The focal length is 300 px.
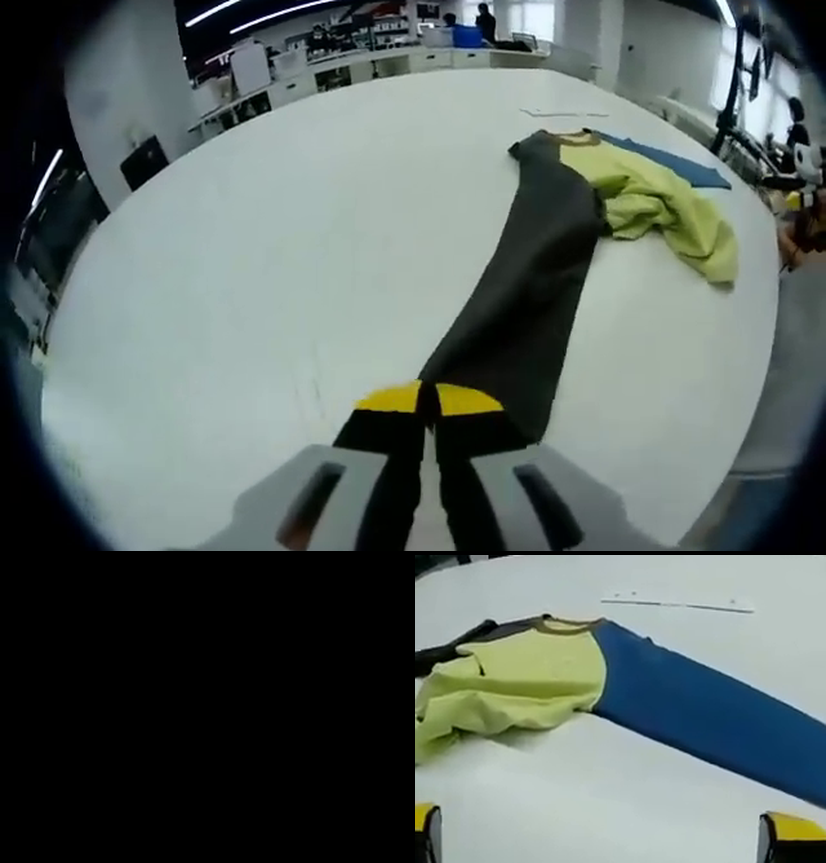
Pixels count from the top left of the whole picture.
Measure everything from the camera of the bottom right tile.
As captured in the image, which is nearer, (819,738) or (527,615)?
(819,738)

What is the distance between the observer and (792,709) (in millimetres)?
279

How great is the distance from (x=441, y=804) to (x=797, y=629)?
1.746 feet

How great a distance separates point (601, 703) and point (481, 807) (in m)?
0.164

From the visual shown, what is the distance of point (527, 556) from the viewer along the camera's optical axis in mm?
1146

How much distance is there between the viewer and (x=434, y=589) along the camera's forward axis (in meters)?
1.041

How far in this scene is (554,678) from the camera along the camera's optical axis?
14.13 inches

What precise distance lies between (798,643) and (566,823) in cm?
38.6

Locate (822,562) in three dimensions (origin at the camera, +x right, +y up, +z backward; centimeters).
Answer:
(65.1, 42.9, -69.4)

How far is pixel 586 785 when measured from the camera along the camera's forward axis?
25.1 centimetres

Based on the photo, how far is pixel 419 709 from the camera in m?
0.322

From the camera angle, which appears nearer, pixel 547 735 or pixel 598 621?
pixel 547 735

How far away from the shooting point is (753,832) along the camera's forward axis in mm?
196

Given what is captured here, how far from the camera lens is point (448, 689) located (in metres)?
0.329

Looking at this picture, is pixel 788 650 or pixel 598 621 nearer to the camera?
pixel 788 650

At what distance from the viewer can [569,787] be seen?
25.0 centimetres

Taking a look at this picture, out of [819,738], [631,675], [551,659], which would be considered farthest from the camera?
[551,659]

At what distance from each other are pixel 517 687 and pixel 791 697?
12.52 inches

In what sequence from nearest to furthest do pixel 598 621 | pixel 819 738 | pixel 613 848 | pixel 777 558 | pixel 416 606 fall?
1. pixel 613 848
2. pixel 819 738
3. pixel 598 621
4. pixel 777 558
5. pixel 416 606

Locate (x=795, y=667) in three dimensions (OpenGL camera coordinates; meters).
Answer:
(0.227, 0.047, -0.335)

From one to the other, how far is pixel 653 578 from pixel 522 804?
0.596 meters

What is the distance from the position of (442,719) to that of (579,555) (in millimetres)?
921

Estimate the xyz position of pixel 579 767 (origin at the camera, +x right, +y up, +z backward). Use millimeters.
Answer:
(-36, -54, -266)
